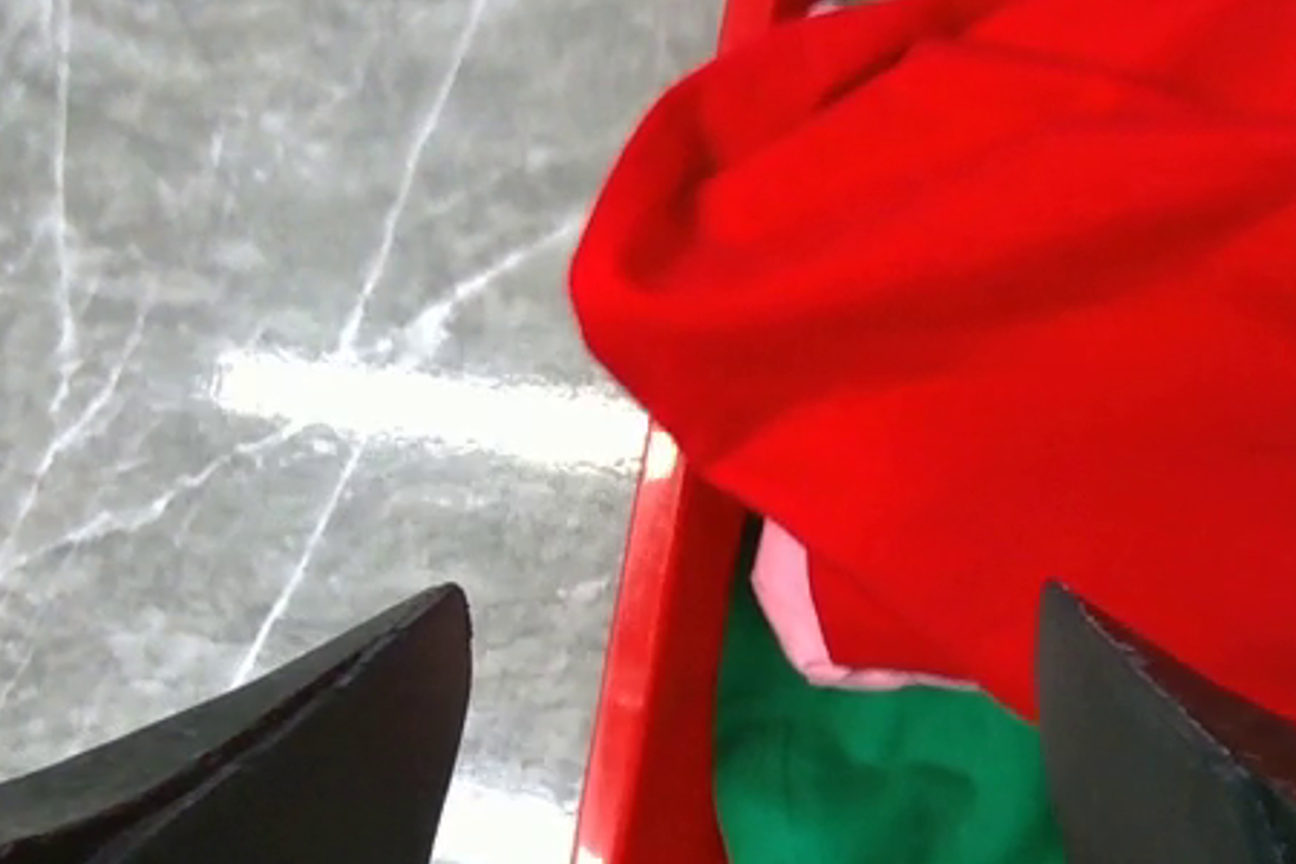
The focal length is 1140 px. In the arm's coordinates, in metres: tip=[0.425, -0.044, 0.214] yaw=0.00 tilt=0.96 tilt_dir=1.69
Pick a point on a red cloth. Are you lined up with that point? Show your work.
Red cloth: pixel (1219, 283)
Going straight down, the gripper lands at: (853, 592)
Gap right in the image: about 0.078 m
Gap up in the image: about 0.063 m
Image right, in the arm's axes = (cos(yaw), sin(yaw)) = (cos(0.00), sin(0.00)) = (1.000, 0.000)
Image up, in the arm's axes = (-sin(yaw), cos(yaw)) = (0.000, 1.000)
Move = gap right * image right + gap up * image up = 0.078 * (1.000, 0.000) + 0.063 * (0.000, 1.000) = (0.078, 0.063) m
New position = tip + move = (0.425, -0.044) + (0.078, 0.063) = (0.503, 0.019) m
Distance to move = sqrt(0.078^2 + 0.063^2) = 0.100 m
Lined up (within 0.02 m)? 0.100 >= 0.02, so no
